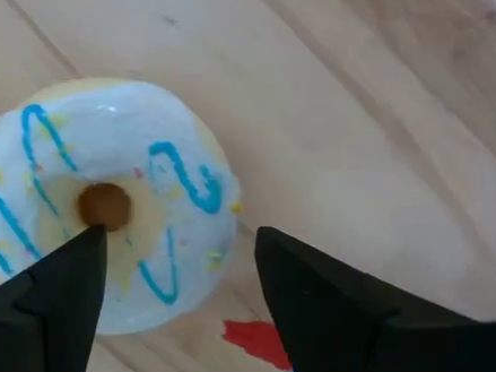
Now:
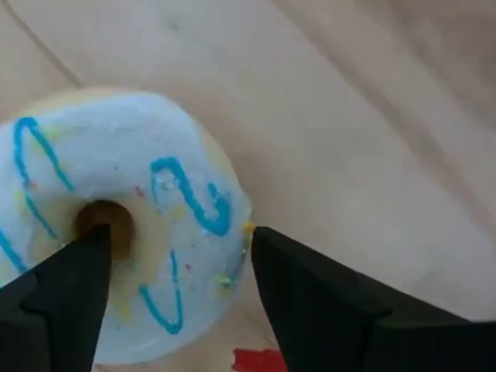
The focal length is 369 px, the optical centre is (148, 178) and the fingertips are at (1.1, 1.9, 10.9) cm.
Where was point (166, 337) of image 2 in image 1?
[163, 307]
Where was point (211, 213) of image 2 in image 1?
[204, 193]
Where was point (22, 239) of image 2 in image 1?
[28, 217]
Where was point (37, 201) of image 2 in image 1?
[43, 182]
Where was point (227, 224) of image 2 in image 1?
[218, 203]
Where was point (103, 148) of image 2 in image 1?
[105, 133]
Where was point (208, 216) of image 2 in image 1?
[201, 196]
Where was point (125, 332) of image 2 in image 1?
[125, 304]
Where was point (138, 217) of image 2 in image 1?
[136, 196]
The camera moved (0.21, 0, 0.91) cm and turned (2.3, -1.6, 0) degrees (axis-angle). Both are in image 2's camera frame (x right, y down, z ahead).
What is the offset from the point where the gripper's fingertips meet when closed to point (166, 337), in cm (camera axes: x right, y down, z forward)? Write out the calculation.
Same point in image 1: (163, 307)
Lens distortion: small
With the camera's turn undone = (163, 307) rotated by (-2.3, 1.6, 0) degrees = (174, 324)
Disparity in y = 324 - 337 = -13 px
Pixels from centre = 324 - 178 = 146 px
Depth = (focal length × move down - pixels from centre × move ahead) / disparity = (369 × 0 - 146 × 0.91) / (-13) = (0 - 132.86) / (-13) = -132.86 / (-13) = 10.2 cm
Right of the camera = (x - centre x) × depth / focal length = (166 - 148) × 10.2 / 369 = 0.5 cm
Down from the camera = (y - centre y) × depth / focal length = (337 - 178) × 10.2 / 369 = 4.4 cm
From the fingertips = (right, down, depth) - fingertips = (0.5, 4.4, 10.2) - (1.1, 1.9, 10.9) = (-0.6, 2.5, -0.7) cm
Between the fingers? no
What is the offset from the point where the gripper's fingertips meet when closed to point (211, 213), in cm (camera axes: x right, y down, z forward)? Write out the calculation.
Same point in image 1: (204, 193)
Lens distortion: small
With the camera's turn undone = (204, 193) rotated by (-2.3, 1.6, 0) degrees = (215, 208)
Disparity in y = 208 - 213 = -5 px, too small to triangulate
Estimated depth ≈ 9.6 cm
Right of the camera = (x - centre x) × depth / focal length = (211 - 148) × 9.6 / 369 = 1.6 cm
Down from the camera = (y - centre y) × depth / focal length = (213 - 178) × 9.6 / 369 = 0.9 cm
From the fingertips = (right, down, depth) - fingertips = (1.6, 0.9, 9.6) - (1.1, 1.9, 10.9) = (0.5, -1.0, -1.3) cm
Between the fingers? maybe
